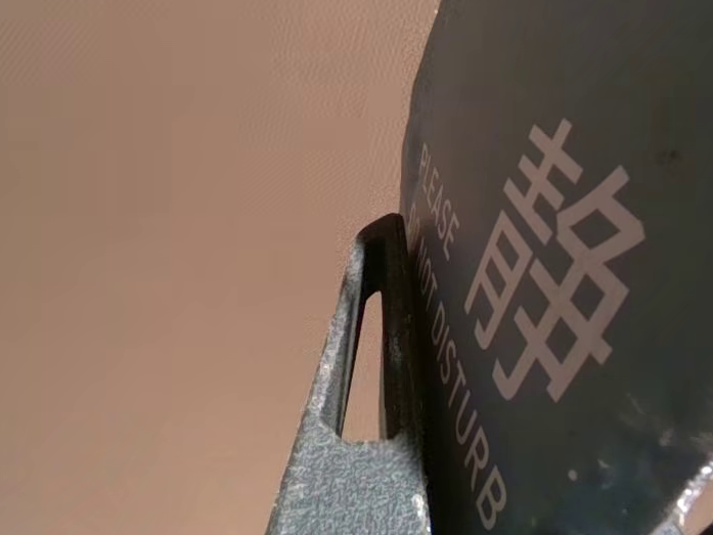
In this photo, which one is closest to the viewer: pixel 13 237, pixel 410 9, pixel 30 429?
pixel 410 9

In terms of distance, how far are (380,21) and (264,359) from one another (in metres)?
0.13

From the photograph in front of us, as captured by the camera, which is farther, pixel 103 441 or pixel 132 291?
pixel 103 441

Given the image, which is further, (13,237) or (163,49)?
(13,237)

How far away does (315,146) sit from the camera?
7.68 inches

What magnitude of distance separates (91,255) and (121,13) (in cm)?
8.3

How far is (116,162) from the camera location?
19.8 cm

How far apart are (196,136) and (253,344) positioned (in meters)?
0.09

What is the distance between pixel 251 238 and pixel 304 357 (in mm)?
58

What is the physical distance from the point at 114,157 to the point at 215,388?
0.10 m

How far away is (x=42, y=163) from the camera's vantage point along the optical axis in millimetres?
199

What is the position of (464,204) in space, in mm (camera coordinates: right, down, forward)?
(16, -9, 95)

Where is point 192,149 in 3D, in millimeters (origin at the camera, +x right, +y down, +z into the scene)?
(-48, -34, 196)

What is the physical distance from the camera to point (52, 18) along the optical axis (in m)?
0.17

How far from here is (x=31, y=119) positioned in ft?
0.62

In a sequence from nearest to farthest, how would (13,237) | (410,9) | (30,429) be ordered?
(410,9), (13,237), (30,429)

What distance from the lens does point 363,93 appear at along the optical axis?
0.18 metres

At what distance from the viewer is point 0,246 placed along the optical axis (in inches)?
8.60

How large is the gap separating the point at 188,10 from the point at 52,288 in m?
0.11

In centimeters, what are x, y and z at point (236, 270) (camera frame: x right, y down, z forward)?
(-4.0, 0.2, 22.5)

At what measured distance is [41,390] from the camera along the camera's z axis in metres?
0.26

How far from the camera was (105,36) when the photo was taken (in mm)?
175

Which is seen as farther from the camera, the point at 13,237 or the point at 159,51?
the point at 13,237
